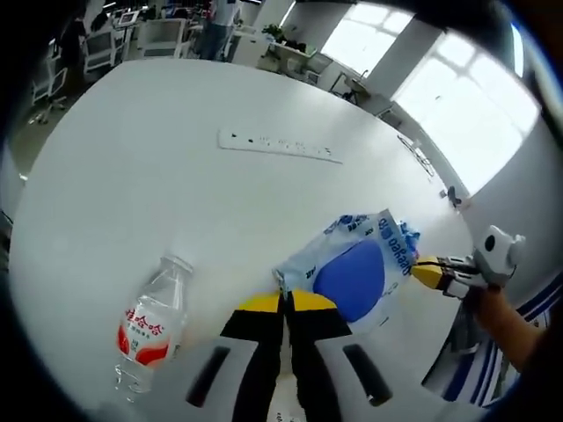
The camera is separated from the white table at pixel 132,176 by 18.8 cm.
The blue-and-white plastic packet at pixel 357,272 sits 15.2 cm from the camera.
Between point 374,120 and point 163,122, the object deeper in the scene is point 374,120.
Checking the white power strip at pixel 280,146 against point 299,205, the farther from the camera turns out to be the white power strip at pixel 280,146.
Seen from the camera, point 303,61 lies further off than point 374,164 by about 178.5 cm.
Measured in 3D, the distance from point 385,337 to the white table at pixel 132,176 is 45.1 cm.
